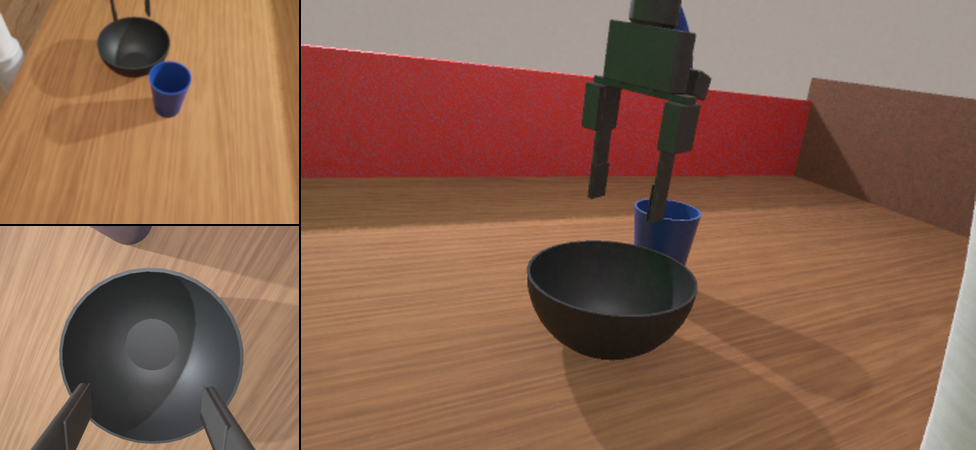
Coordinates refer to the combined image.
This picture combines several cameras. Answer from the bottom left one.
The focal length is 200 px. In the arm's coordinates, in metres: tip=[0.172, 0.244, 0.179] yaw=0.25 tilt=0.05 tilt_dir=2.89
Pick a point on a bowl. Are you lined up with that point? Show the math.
Bowl: pixel (150, 353)
Where the gripper would land: (153, 343)
Error right in the picture ~ -0.002 m
Error up in the picture ~ -0.013 m
Picture right, in the arm's axes = (cos(yaw), sin(yaw)) = (cos(0.25), sin(0.25)) = (0.969, 0.247)
Picture up, in the arm's axes = (-sin(yaw), cos(yaw)) = (-0.247, 0.969)
Move = error right * picture right + error up * picture up = -0.002 * (0.969, 0.247) + (-0.013) * (-0.247, 0.969) = (0.001, -0.013) m
Goal = tip + move = (0.172, 0.244) + (0.001, -0.013) = (0.173, 0.231) m
Distance to move = sqrt(0.001**2 + (-0.013)**2) = 0.013 m
Lined up (within 0.02 m)? 0.013 < 0.02, so yes
